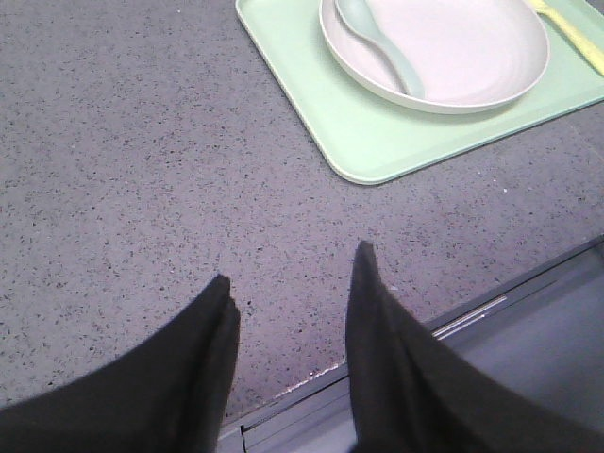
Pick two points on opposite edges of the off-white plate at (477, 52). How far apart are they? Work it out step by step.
Real span ≈ 20.5 cm
Opposite edges: (334, 57), (548, 57)
Span in the image = 548 - 334 = 214 px
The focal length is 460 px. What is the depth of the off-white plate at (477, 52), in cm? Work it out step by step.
Distance from the camera = focal length · real span / span in the image = 460 · 20.5 / 214 = 44.1 cm
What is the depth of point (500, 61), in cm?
47.3
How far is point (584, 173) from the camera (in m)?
0.41
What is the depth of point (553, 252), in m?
0.36
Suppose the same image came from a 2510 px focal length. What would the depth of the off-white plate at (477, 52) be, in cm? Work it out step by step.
Distance from the camera = focal length · real span / span in the image = 2510 · 20.5 / 214 = 240.4 cm
